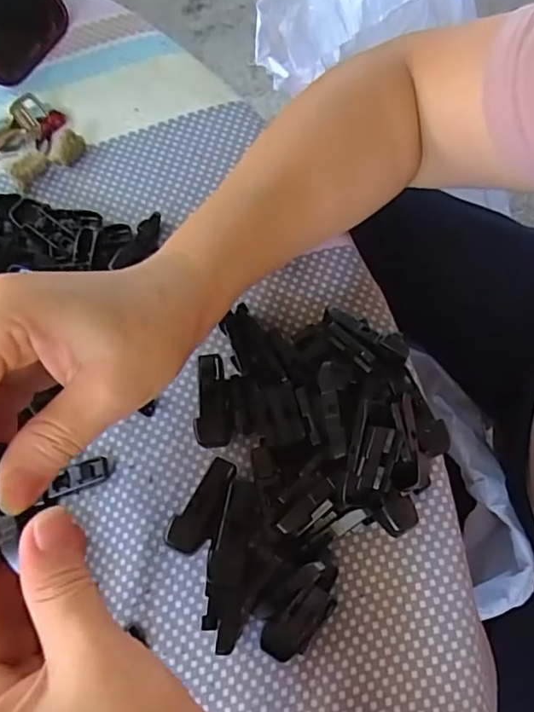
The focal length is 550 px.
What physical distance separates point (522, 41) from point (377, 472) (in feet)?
0.71

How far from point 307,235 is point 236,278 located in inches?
2.26

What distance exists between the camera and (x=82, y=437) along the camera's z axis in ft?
0.66

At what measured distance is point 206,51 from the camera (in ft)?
5.16

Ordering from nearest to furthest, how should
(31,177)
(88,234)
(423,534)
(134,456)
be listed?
(423,534) < (134,456) < (88,234) < (31,177)

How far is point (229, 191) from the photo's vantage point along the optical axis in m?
0.26

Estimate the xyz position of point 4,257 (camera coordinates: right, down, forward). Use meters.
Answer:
(-0.137, -0.051, 0.309)

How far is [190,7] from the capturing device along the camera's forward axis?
5.323 ft

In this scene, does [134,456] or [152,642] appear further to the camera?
[134,456]

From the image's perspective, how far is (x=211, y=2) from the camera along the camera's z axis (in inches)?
64.94

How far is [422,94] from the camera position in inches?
11.98

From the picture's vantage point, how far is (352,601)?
0.25 meters

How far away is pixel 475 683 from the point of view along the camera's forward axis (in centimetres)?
23.0

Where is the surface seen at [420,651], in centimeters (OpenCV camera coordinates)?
(7.0, 13.5, 23.7)

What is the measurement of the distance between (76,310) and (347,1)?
0.78 metres

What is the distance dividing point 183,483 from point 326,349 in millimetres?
100

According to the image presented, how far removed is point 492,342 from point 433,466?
0.37 meters

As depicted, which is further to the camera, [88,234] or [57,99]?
[57,99]

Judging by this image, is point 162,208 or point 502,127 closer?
point 502,127

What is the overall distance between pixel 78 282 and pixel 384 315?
6.32 inches

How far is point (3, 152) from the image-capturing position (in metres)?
0.39

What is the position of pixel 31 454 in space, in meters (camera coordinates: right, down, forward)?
(-0.079, 0.035, 0.195)

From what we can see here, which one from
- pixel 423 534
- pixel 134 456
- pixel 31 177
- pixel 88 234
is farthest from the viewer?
pixel 31 177
